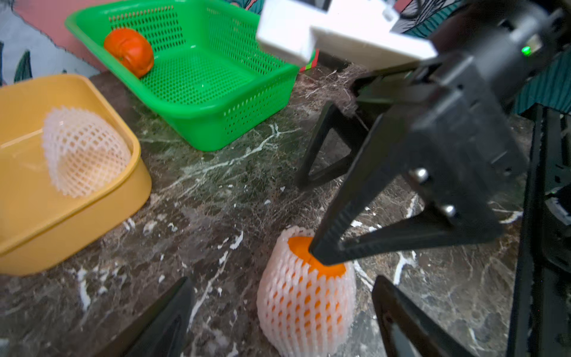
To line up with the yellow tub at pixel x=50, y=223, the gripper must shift left.
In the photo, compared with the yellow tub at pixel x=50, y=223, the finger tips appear lower.
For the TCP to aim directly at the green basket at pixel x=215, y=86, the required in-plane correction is 129 millimeters left and 53 millimeters up.
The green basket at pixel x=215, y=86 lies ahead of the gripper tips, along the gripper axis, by 366 millimeters.
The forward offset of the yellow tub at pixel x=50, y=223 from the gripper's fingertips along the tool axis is 63 millimeters.
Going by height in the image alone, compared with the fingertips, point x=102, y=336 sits lower.
